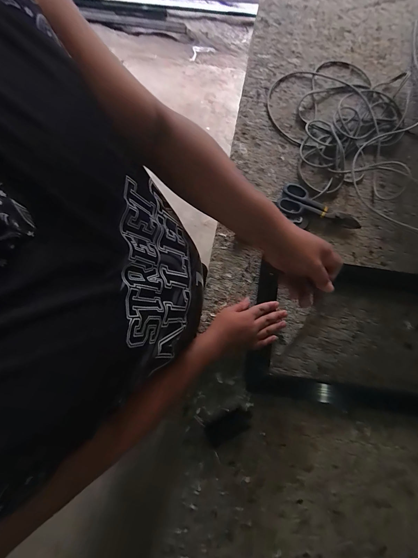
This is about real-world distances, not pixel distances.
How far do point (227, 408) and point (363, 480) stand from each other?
298mm

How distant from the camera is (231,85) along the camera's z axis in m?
1.645

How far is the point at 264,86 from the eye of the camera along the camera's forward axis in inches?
26.57

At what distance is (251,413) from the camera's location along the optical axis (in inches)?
20.97

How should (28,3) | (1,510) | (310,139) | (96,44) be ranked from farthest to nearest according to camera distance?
(310,139) > (96,44) > (28,3) > (1,510)

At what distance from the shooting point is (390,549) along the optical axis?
463mm

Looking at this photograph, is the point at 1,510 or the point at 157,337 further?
the point at 157,337

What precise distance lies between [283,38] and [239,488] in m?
1.088

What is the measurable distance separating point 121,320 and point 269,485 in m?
0.503

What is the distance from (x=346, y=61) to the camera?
26.85 inches

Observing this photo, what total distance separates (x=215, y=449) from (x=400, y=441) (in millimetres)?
375

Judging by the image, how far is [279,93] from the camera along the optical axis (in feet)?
2.197

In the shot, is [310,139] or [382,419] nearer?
[382,419]

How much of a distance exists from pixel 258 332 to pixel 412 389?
1.129 feet

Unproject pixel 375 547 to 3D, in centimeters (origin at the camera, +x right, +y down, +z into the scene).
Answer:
(31.7, 50.5, 46.1)

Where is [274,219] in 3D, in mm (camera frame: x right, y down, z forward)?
(95, -83, 362)

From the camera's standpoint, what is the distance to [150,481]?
21.05 inches

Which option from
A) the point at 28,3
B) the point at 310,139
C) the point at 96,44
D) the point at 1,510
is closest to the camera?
the point at 1,510

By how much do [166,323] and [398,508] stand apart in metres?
0.601

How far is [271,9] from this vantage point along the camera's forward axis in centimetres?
71.3

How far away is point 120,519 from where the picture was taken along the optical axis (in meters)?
1.487

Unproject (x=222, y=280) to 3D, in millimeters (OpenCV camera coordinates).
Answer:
(35, 3, 593)
